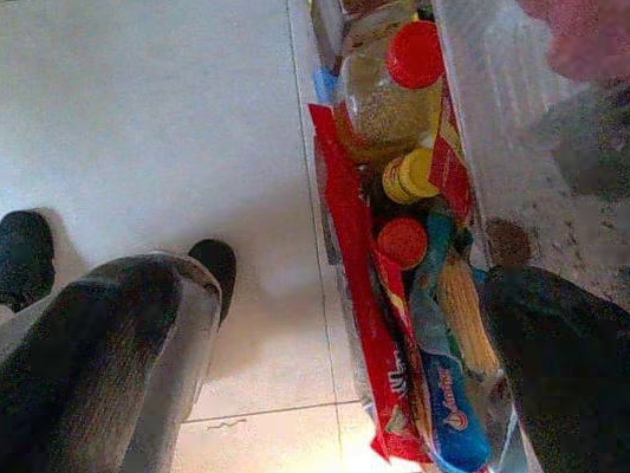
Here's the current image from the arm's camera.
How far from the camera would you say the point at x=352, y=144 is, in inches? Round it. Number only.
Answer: 13
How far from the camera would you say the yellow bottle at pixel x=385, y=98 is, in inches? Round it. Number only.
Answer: 12
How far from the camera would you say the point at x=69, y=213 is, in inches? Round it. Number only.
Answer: 25
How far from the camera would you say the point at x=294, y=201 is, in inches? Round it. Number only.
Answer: 25
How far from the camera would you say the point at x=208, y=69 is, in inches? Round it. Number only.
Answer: 24
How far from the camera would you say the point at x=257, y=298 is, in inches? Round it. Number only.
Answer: 26
